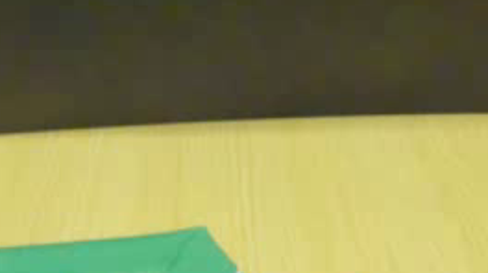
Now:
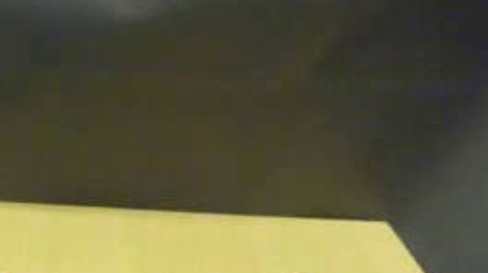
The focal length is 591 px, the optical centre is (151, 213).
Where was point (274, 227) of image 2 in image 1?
out of view
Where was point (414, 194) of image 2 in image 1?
out of view
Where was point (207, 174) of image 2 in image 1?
out of view
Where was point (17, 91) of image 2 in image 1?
out of view
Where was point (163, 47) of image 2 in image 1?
out of view
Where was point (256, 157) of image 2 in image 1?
out of view
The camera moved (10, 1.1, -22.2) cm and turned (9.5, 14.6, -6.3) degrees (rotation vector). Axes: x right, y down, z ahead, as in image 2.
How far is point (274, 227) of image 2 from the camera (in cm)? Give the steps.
Match in image 1: out of view, so can't triangulate
Estimated depth ~ 63.3 cm
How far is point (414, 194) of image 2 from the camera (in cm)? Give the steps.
Match in image 1: out of view, so can't triangulate
Estimated depth ~ 62.4 cm
